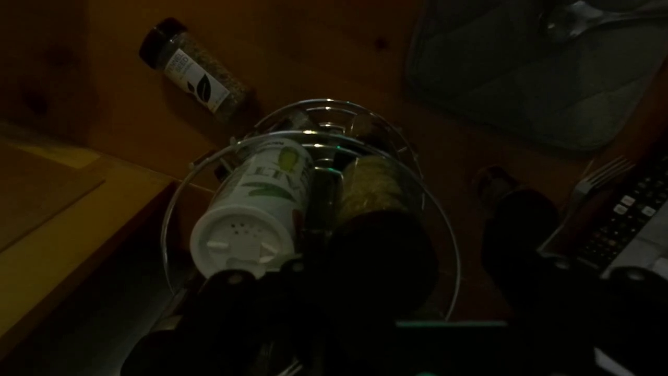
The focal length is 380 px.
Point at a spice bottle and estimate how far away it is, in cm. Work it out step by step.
Location: (173, 54)
Opposite edges: (179, 86), (209, 53)
Size in pixels = sqrt((209 - 179)^2 + (86 - 53)^2) = 45 px
Physical size: about 3.8 cm
Distance from the camera = focal length * physical size / size in pixels = 380 * 3.8 / 45 = 32.1 cm
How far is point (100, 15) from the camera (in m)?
0.343
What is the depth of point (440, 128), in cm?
36.6
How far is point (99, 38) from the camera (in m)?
0.351
